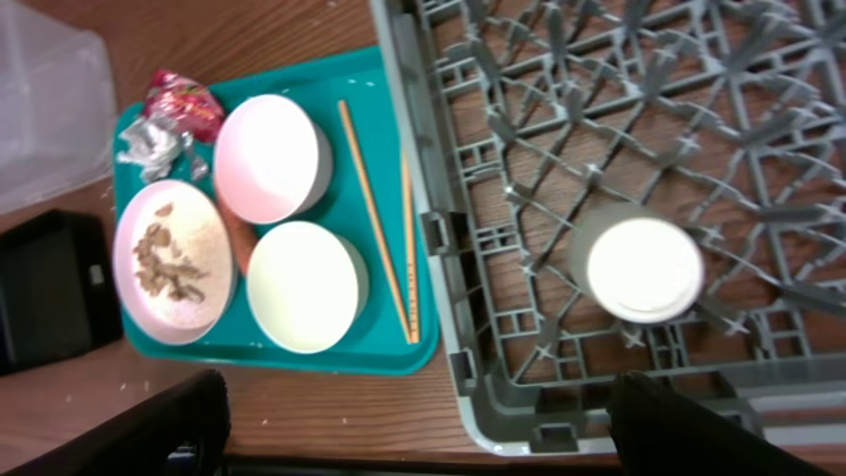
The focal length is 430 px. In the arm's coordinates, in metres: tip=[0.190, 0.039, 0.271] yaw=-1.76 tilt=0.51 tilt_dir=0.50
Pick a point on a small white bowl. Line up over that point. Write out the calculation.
Small white bowl: at (307, 275)
Where the gripper would land: (531, 267)
Error right in the picture ≈ -0.205 m
Error up in the picture ≈ -0.015 m
Picture right, in the arm's axes = (cos(yaw), sin(yaw)) = (cos(-1.76), sin(-1.76)) = (-0.188, -0.982)
Picture up, in the arm's axes = (-sin(yaw), cos(yaw)) = (0.982, -0.188)
Move = error right * picture right + error up * picture up = -0.205 * (-0.188, -0.982) + (-0.015) * (0.982, -0.188) = (0.024, 0.204) m
Goal = tip + move = (0.190, 0.039) + (0.024, 0.204) = (0.214, 0.243) m
Distance to move = sqrt(0.024^2 + 0.204^2) = 0.205 m
Lined up before the move (within 0.02 m)? 0.205 >= 0.02, so no
